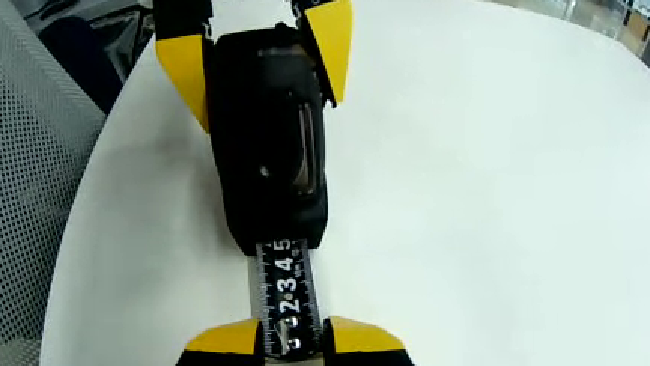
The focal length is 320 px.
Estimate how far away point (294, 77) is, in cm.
11.3
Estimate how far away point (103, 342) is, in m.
0.115
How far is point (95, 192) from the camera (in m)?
0.178
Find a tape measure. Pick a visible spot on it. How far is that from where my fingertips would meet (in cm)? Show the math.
Where the fingertips would meet: at (305, 316), depth ≈ 12.5 cm
Tape measure: at (289, 317), depth ≈ 11.2 cm
Ahead = object depth − fingertip depth = 11.2 − 12.5 = -1.3 cm
Right of the fingertips ≈ -0.7 cm
Down from the fingertips ≈ -0.7 cm
Distance = √(ahead² + right² + down²) = √((-1.3)² + (-0.7)² + (-0.7)²) = 1.6 cm
